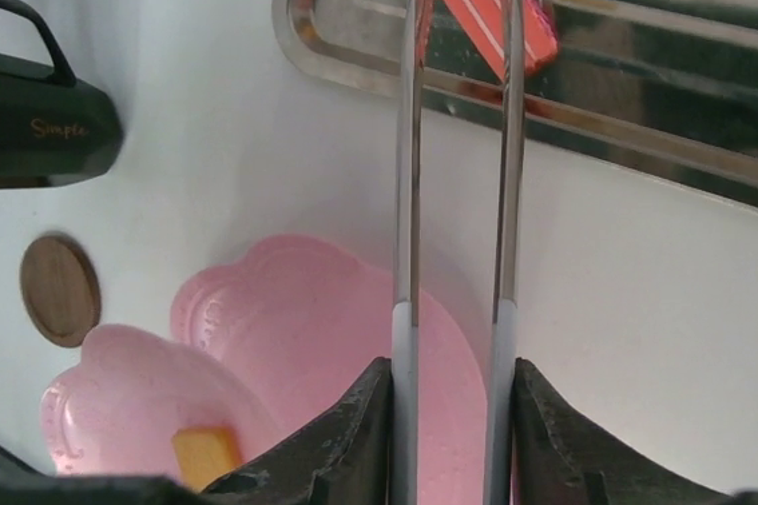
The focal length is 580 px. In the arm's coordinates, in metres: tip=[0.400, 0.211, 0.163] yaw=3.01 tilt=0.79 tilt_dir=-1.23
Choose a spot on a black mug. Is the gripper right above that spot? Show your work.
Black mug: at (0, 123)
Spot straight below the gripper: (587, 279)
Error right in the picture ≈ -0.314 m
Error up in the picture ≈ 0.081 m
Picture right, in the arm's axes = (cos(yaw), sin(yaw)) = (cos(3.01), sin(3.01)) = (-0.991, 0.131)
Picture up, in the arm's axes = (-sin(yaw), cos(yaw)) = (-0.131, -0.991)
Move = error right · picture right + error up · picture up = -0.314 · (-0.991, 0.131) + 0.081 · (-0.131, -0.991) = (0.301, -0.121) m
Target = tip + move = (0.400, 0.211) + (0.301, -0.121) = (0.701, 0.090) m
Length of the move = √(0.301² + (-0.121)²) = 0.324 m
Lined up (within 0.02 m)? 0.324 ≥ 0.02, so no
